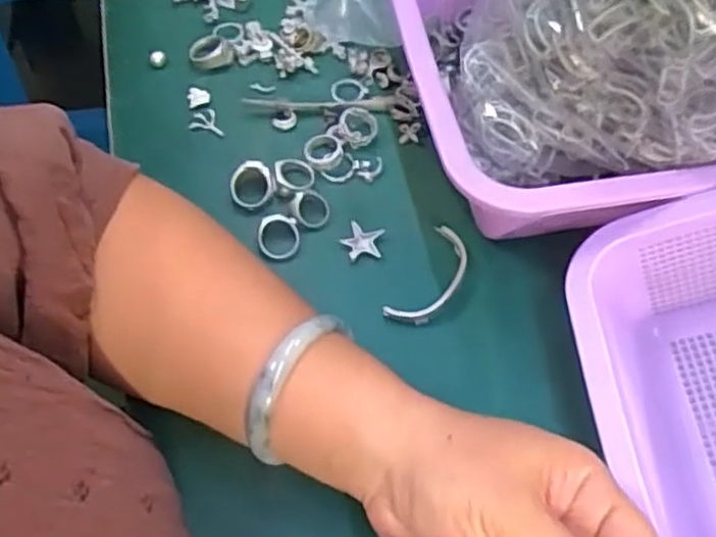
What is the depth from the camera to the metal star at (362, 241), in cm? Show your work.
Edges: (350, 221), (381, 258)
Actual span across the view ≈ 2.7 cm
Span in pixels = √((381 - 350)² + (258 - 221)²) = 48 px
Focal length ≈ 700 px
Distance from the camera = focal length · actual span / span in pixels = 700 · 2.7 / 48 = 39.4 cm
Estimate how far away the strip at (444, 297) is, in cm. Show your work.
Edges: (457, 234), (400, 322)
Actual span across the view ≈ 5.7 cm
Span in pixels = √((457 - 400)² + (322 - 234)²) = 105 px
Distance from the camera = focal length · actual span / span in pixels = 700 · 5.7 / 105 = 38.0 cm
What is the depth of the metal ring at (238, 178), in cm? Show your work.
Edges: (252, 160), (252, 210)
Actual span across the view ≈ 3.0 cm
Span in pixels = 210 - 160 = 50 px
Distance from the camera = focal length · actual span / span in pixels = 700 · 3.0 / 50 = 42.0 cm
